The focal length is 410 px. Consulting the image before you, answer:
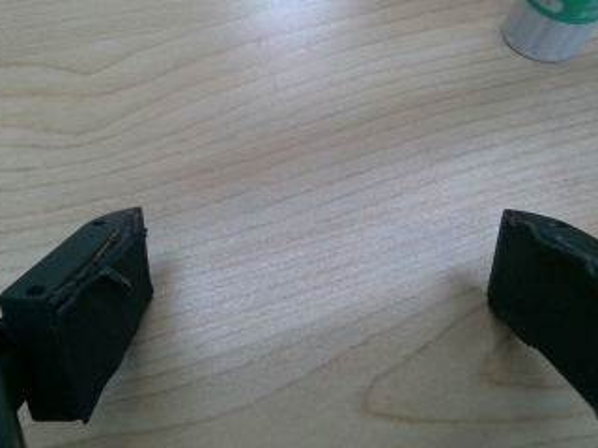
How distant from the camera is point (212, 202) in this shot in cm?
11.1

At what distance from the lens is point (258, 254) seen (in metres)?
0.105

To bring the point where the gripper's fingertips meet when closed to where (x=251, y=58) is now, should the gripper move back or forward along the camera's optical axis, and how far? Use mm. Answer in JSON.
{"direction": "forward", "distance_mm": 21}

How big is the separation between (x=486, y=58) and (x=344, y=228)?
0.081 meters

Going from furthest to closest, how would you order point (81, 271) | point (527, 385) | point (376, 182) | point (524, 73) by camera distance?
point (524, 73)
point (376, 182)
point (527, 385)
point (81, 271)

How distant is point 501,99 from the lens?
0.130 m

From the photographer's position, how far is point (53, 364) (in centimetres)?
5.9

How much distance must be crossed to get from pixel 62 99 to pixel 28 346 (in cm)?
9.4

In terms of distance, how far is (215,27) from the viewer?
0.141 metres

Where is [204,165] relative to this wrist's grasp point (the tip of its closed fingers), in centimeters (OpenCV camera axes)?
(-3.1, -2.4, 0.2)

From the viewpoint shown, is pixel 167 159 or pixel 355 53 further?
pixel 355 53

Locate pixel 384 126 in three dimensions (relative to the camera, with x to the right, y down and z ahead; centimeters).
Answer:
(2.6, -3.0, 12.4)

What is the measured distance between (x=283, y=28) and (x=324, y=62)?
21 millimetres

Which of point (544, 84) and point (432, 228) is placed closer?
point (432, 228)

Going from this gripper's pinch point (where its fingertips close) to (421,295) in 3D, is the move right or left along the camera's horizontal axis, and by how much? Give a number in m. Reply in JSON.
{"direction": "right", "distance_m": 0.026}

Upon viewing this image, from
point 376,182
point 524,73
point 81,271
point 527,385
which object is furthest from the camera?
point 524,73

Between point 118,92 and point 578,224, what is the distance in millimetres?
140

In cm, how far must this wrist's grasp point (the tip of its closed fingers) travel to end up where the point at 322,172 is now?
2.2

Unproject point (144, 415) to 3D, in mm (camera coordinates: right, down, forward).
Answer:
(-34, 42, 87)

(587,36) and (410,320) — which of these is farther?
(587,36)

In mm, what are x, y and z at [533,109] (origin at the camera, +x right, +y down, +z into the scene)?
(73, -36, 129)

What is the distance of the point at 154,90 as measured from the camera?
0.417ft

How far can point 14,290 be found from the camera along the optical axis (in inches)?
2.29

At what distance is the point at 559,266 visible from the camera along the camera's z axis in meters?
0.073

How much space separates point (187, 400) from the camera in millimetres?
89

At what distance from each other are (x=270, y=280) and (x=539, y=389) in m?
0.066

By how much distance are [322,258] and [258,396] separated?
3.6cm
